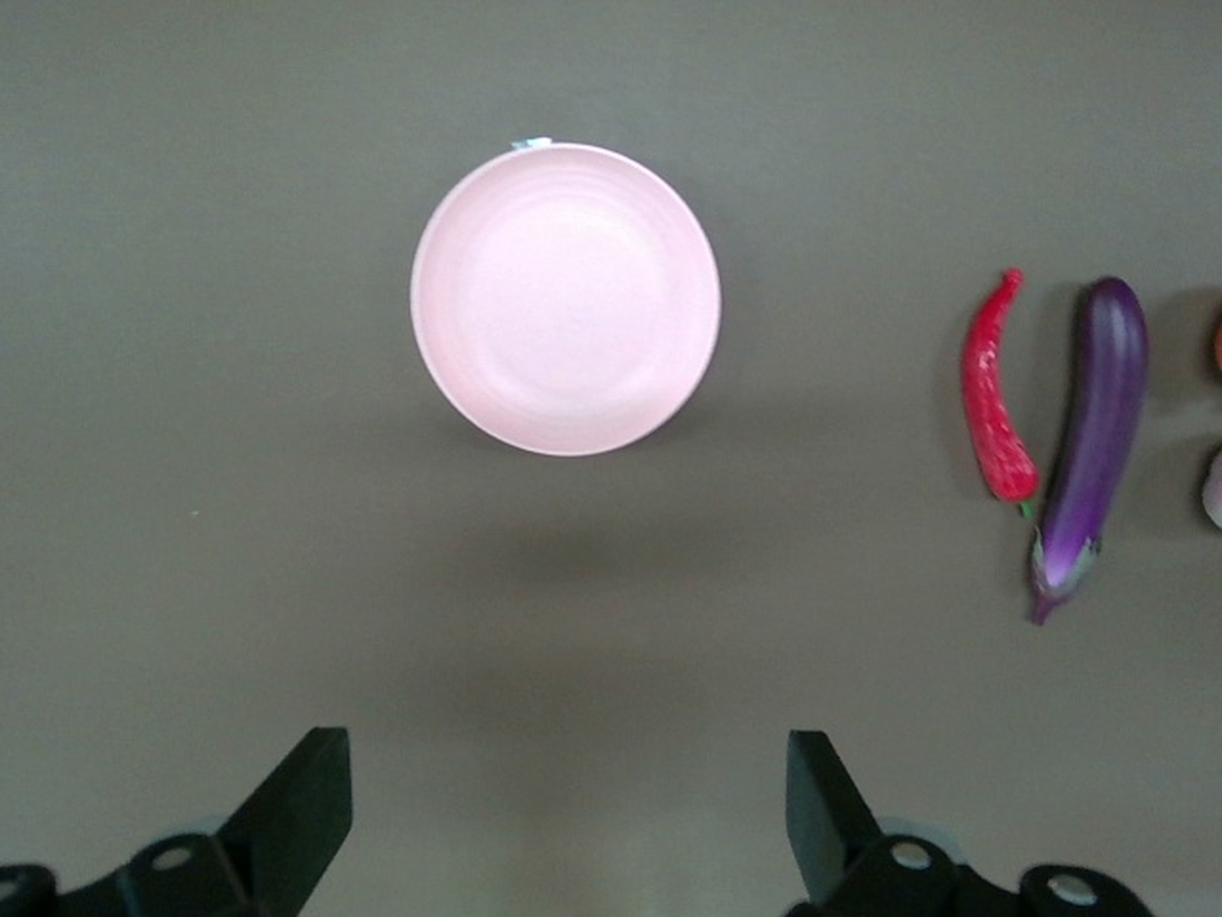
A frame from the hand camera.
### Please state where the red chili pepper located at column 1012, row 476 is relative to the camera as three numbers (x, y, z) in centimeters, using axes x right, y up, z backward.
[27.8, -0.7, -51.7]

